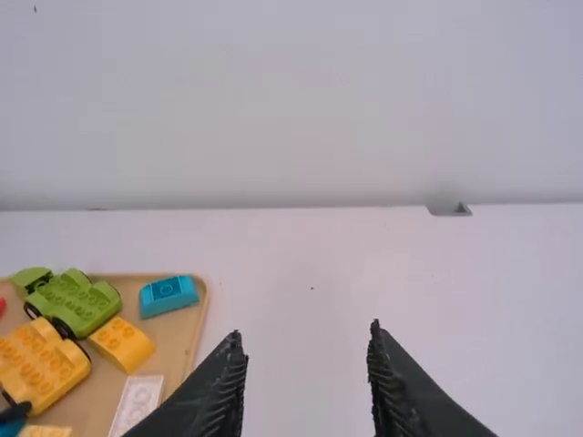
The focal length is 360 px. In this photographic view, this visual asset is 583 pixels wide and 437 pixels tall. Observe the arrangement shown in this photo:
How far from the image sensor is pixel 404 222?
1.755ft

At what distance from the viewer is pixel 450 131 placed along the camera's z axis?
1.736 feet

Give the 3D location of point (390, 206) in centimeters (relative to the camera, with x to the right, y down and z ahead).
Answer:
(14.7, -2.6, 57.4)

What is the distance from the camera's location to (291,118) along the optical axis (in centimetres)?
51.4

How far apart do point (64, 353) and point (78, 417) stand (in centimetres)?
5.6

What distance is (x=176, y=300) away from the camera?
0.386 m

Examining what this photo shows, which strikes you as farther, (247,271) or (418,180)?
(418,180)

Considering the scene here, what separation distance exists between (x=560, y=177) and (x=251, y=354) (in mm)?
565

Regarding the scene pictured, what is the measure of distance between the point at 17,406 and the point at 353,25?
517mm

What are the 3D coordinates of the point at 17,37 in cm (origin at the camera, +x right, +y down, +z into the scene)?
(-35.6, -23.3, 44.7)

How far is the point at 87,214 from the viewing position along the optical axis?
0.553 metres

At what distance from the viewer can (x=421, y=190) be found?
585 mm

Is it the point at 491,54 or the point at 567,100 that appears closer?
the point at 491,54

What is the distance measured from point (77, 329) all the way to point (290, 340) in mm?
210

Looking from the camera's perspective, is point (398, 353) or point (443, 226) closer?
point (398, 353)

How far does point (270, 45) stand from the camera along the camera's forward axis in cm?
45.9

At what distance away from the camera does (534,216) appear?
0.550 m

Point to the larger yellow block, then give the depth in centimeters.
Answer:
(40, 366), 31.1 centimeters

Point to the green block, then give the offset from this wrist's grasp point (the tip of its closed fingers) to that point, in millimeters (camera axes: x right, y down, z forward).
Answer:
(75,302), offset (-239, 52, 280)
